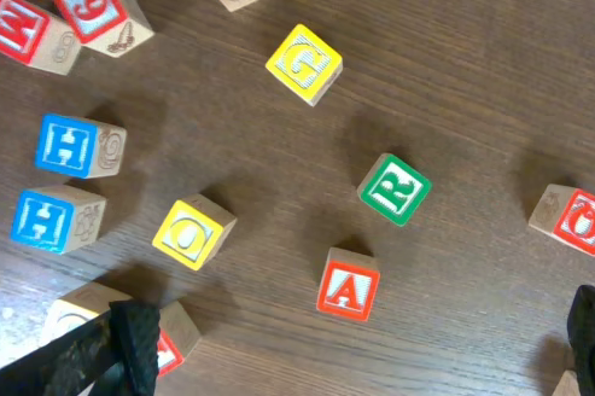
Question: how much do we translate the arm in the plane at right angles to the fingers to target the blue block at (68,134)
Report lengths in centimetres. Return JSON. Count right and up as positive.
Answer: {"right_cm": -15.4, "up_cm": 0.1}

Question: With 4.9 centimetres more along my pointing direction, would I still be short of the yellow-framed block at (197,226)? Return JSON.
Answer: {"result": true}

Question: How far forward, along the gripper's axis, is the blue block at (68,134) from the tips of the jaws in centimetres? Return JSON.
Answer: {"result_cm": 13.1}

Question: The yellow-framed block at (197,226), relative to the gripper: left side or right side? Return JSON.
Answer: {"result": "left"}

